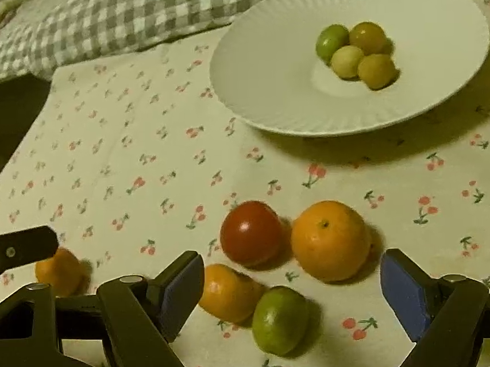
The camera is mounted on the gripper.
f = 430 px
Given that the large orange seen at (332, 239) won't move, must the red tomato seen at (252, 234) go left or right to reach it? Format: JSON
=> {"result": "right"}
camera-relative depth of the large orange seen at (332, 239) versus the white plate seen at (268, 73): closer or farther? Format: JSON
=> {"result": "closer"}
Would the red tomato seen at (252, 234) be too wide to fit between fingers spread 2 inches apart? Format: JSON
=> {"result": false}
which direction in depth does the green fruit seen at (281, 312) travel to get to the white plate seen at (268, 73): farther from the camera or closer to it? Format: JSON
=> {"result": "farther"}
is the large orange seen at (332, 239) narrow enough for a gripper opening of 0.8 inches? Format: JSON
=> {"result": false}
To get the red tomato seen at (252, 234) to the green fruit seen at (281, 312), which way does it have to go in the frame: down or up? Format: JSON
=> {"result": "down"}
